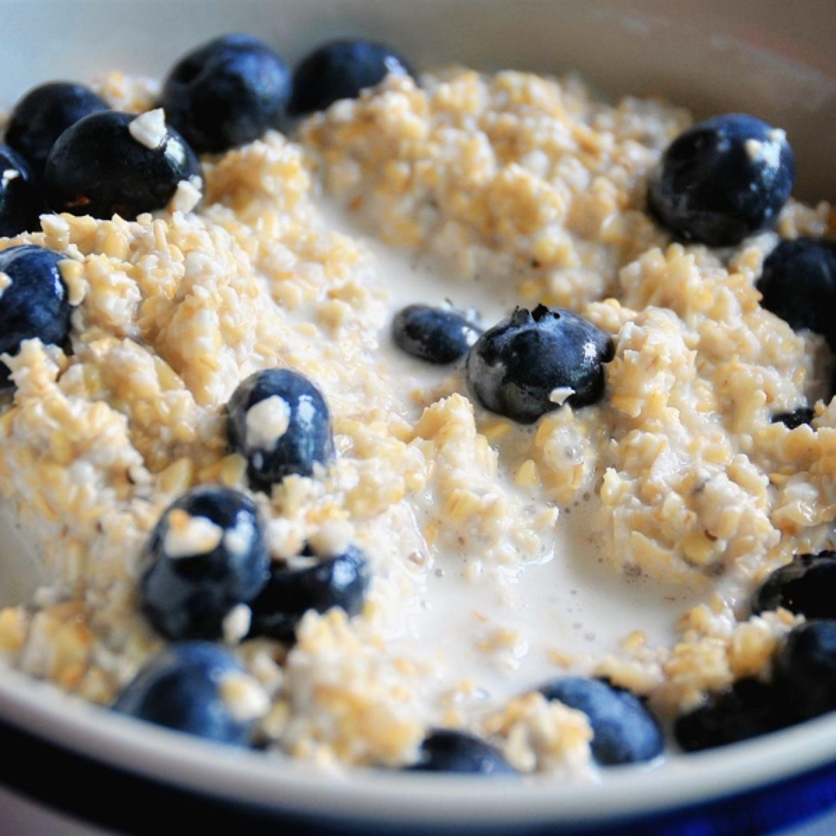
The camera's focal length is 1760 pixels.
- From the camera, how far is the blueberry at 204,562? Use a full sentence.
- The blueberry at 204,562 lies at roughly 162 millimetres from the camera.
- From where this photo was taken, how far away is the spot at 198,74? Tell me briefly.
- The spot at 198,74 sits 234 millimetres from the camera.
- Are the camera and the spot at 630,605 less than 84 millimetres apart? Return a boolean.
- False
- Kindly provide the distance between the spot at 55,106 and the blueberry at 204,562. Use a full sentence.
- The straight-line distance between the spot at 55,106 and the blueberry at 204,562 is 88 millimetres.
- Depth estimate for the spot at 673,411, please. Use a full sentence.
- From where the picture was taken, the spot at 673,411 is about 201 millimetres away.
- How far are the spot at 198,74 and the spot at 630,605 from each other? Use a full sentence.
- The distance of the spot at 198,74 from the spot at 630,605 is about 95 millimetres.
